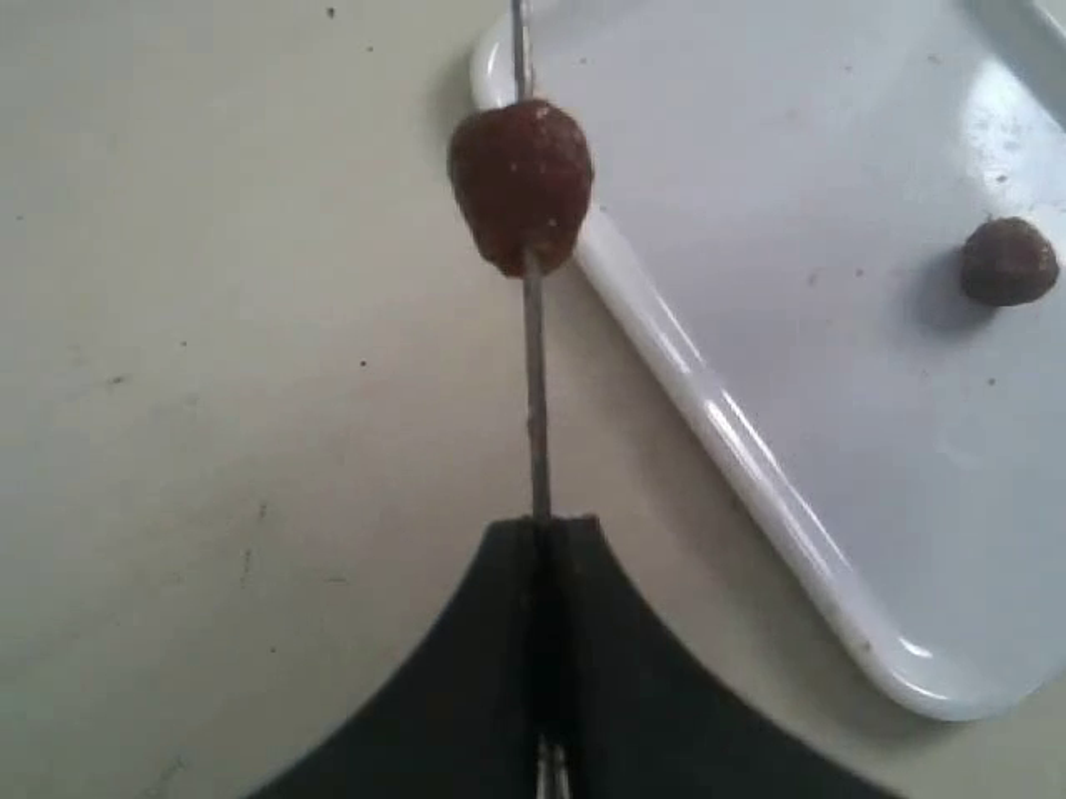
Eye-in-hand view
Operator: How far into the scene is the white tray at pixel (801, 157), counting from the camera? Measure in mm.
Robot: 280
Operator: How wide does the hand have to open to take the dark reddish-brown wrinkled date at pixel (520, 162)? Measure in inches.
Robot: 0.7
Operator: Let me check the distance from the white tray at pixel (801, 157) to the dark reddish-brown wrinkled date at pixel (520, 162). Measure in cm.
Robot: 20.0
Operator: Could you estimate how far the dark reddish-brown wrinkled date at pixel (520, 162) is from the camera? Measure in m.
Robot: 0.109
